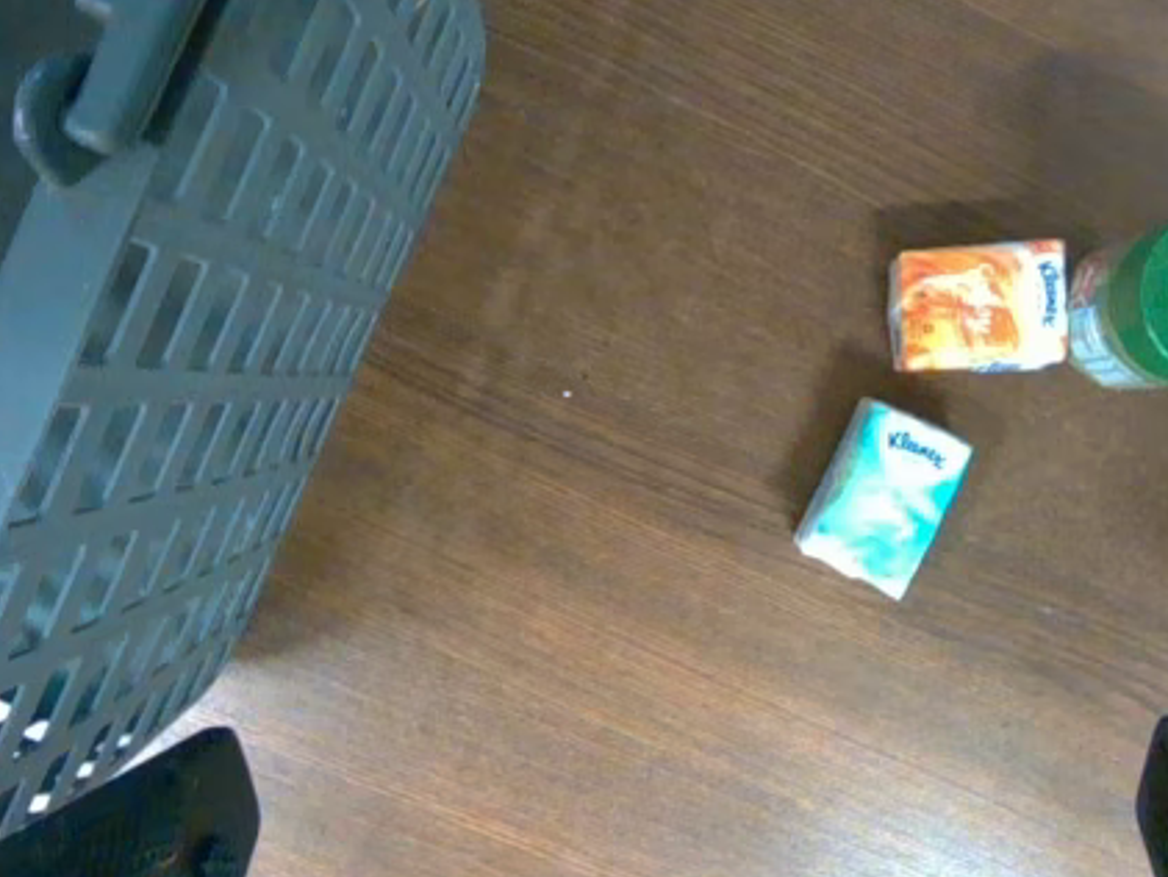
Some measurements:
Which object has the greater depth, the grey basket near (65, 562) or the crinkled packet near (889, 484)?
crinkled packet

